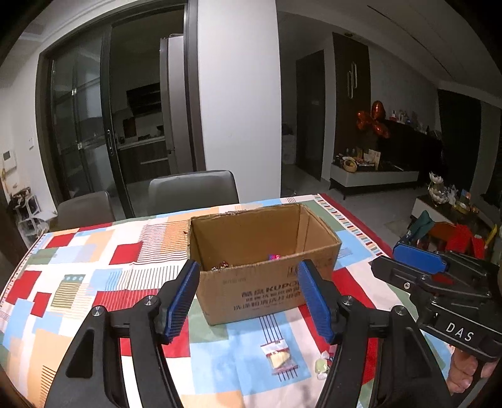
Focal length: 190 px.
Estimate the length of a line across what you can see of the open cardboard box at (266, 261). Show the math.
Actual size ≈ 20.5 cm
Edges: (259, 207), (274, 313)
Size in the image = √((274 - 259)² + (313 - 207)²) = 107 px
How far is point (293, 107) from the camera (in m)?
3.193
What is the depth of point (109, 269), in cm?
42.4
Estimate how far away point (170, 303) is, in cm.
7.6
